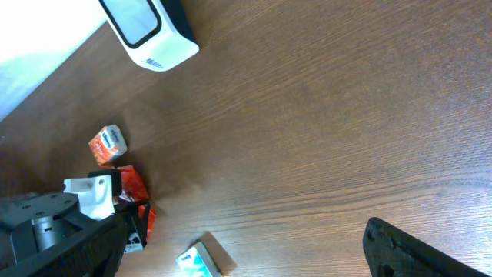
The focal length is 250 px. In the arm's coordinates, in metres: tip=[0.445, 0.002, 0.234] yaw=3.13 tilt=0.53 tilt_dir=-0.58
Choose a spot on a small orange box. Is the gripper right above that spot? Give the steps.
Small orange box: at (106, 145)
Going straight down, the gripper lands at: (331, 140)
Offset right in the image: about -0.395 m
Offset up in the image: about -0.036 m
Image right, in the arm's axes = (cos(yaw), sin(yaw)) = (cos(3.13), sin(3.13)) = (-1.000, 0.012)
Image up, in the arm's axes = (-sin(yaw), cos(yaw)) = (-0.012, -1.000)
Move = offset right * image right + offset up * image up = -0.395 * (-1.000, 0.012) + (-0.036) * (-0.012, -1.000) = (0.395, 0.031) m
New position = tip + move = (0.445, 0.002) + (0.395, 0.031) = (0.840, 0.033) m
Length of the move = sqrt(0.395^2 + 0.031^2) = 0.396 m
Lined up (within 0.02 m)? 0.396 >= 0.02, so no
